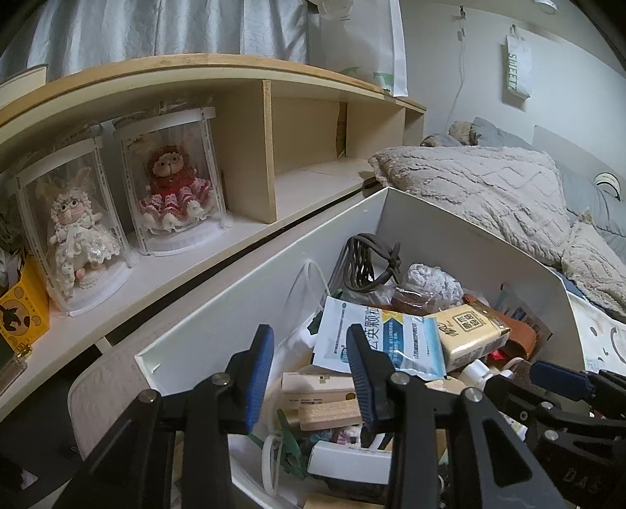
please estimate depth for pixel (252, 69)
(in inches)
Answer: Roughly 10.7 in from the viewpoint.
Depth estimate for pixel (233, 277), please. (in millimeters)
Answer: Roughly 357 mm.
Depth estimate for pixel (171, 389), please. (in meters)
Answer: Roughly 0.104 m from the viewpoint.
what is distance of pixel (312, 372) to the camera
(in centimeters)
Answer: It's roughly 15.0 cm from the lens.
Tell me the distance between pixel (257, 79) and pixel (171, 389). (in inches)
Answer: roughly 14.9 in
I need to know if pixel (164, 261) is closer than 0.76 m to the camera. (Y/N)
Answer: Y
